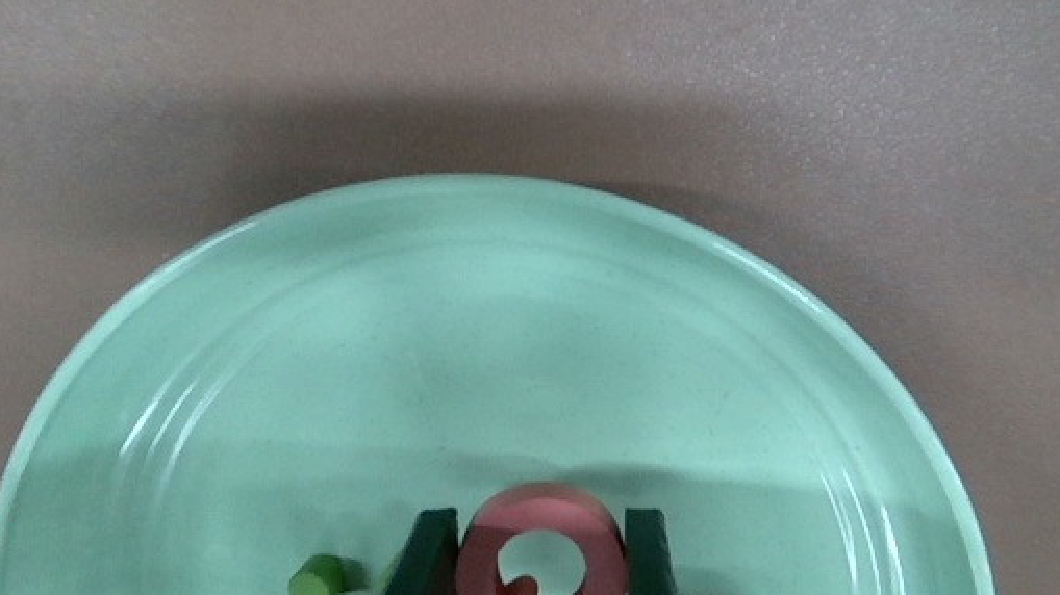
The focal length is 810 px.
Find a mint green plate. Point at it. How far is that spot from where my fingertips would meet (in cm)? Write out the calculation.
Where the fingertips would meet: pixel (539, 552), depth ≈ 16.4 cm
Mint green plate: pixel (371, 354), depth ≈ 16.7 cm
Forward = object depth - fingertip depth = 16.7 - 16.4 = 0.3 cm
Right of the fingertips ≈ -3.5 cm
Down from the fingertips ≈ -4.0 cm
Straight-line distance = √(forward² + right² + down²) = √(0.3² + (-3.5)² + (-4.0)²) = 5.3 cm
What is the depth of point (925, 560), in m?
0.158
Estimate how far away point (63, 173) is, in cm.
17.0
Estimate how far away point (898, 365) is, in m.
0.165
